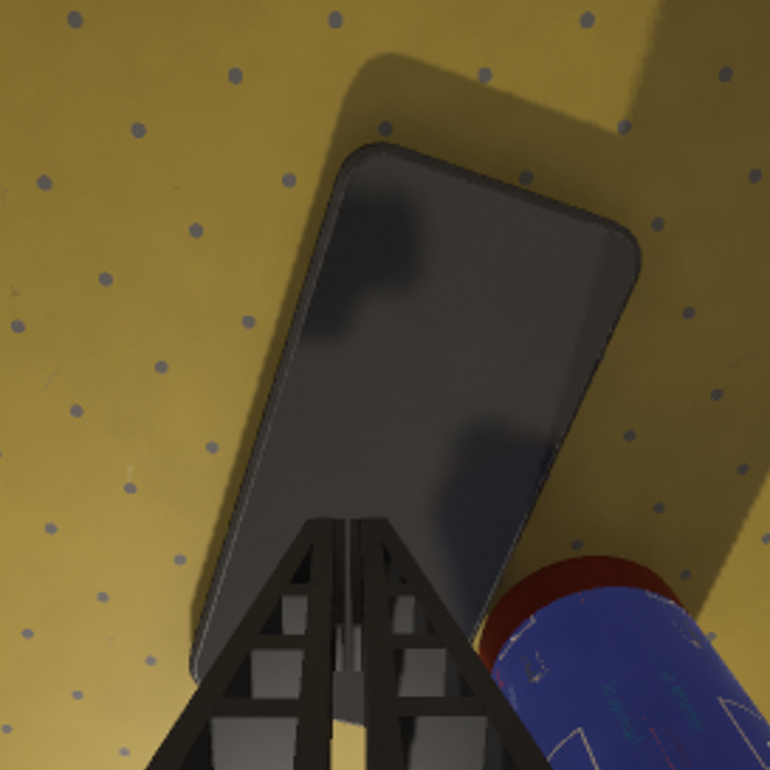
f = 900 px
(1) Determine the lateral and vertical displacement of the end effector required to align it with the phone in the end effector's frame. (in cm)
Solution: The end effector points straight at the phone after shifting 1.7 cm right and 0.5 cm up.
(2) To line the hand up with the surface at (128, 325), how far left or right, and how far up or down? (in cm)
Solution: To face the surface at (128, 325) head-on, the hand should translate 4.8 cm left and 1.7 cm up.
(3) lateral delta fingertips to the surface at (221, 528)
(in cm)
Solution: Measured sideways from the fingers, the position of the surface at (221, 528) is 3.1 cm left.
